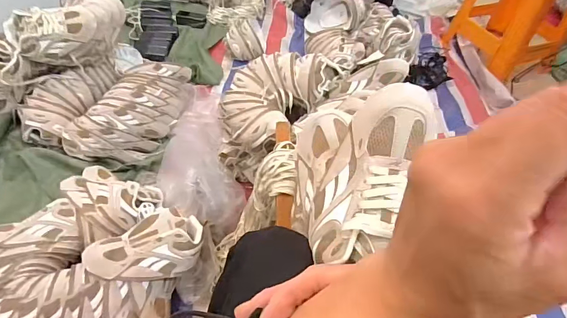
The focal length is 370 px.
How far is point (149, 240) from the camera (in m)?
0.77
